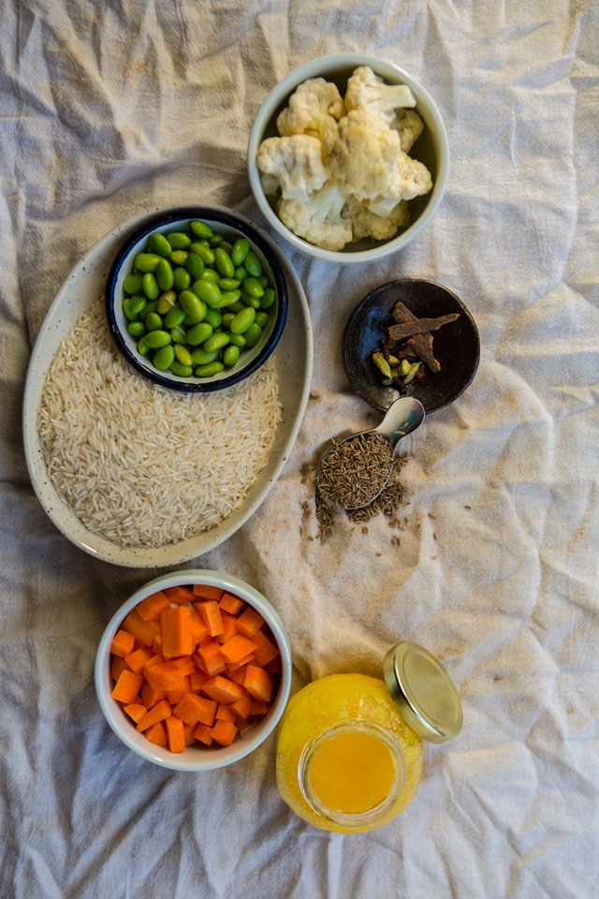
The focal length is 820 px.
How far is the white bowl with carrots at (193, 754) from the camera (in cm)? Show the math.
Opposite edges: (195, 569), (195, 772)
Physical size: about 11.9 cm
Apparent size = 772 - 569 = 203 px
Distance = focal length * physical size / apparent size = 820 * 11.9 / 203 = 48.1 cm
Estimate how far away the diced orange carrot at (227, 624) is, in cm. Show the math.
Opposite edges: (225, 611), (221, 643)
Physical size: about 1.9 cm
Apparent size = sqrt((225 - 221)^2 + (643 - 611)^2) = 32 px
Distance = focal length * physical size / apparent size = 820 * 1.9 / 32 = 48.7 cm
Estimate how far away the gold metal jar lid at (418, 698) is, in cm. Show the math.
Opposite edges: (396, 645), (451, 739)
Physical size: about 6.4 cm
Apparent size = sqrt((451 - 396)^2 + (739 - 645)^2) = 109 px
Distance = focal length * physical size / apparent size = 820 * 6.4 / 109 = 48.1 cm
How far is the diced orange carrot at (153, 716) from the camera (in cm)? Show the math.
Opposite edges: (137, 730), (169, 704)
Physical size: about 2.4 cm
Apparent size = sqrt((169 - 137)^2 + (730 - 704)^2) = 41 px
Distance = focal length * physical size / apparent size = 820 * 2.4 / 41 = 48.0 cm
